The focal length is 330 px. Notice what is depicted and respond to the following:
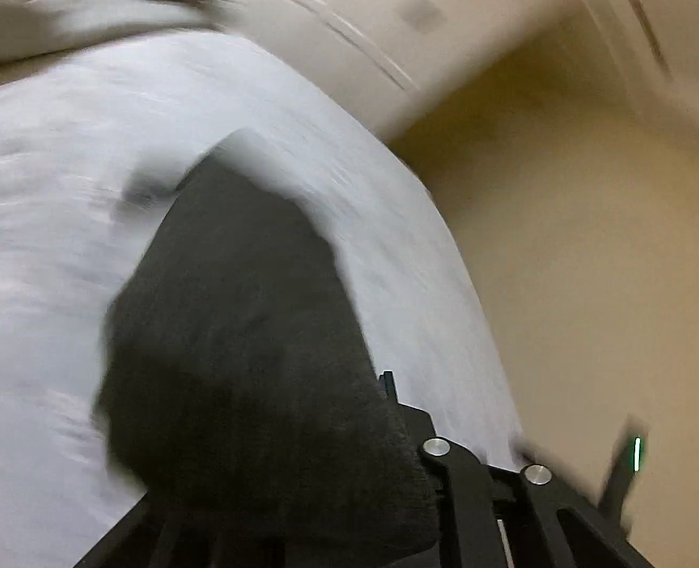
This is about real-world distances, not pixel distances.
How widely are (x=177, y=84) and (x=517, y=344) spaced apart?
2.25m

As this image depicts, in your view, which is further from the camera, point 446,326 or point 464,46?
point 464,46

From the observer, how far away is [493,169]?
119.62 inches

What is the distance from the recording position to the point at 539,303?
1994 millimetres

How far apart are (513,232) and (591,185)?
0.80 metres

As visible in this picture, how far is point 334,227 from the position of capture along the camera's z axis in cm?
57.3

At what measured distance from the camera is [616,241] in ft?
5.39

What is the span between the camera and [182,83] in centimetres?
49.7

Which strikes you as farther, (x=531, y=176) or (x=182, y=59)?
(x=531, y=176)

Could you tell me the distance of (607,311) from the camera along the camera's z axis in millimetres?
1532

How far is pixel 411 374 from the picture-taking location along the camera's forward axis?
464 mm

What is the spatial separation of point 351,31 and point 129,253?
2.02 m

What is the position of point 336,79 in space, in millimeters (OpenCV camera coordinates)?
(-98, -1299, 1794)

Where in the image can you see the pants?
(241, 349)

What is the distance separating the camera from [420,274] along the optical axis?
2.457 feet

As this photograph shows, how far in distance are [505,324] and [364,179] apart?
175.4 cm

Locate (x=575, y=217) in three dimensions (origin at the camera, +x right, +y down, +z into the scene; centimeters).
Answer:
(168.6, -52.8, 201.3)

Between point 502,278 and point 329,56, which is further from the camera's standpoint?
point 502,278
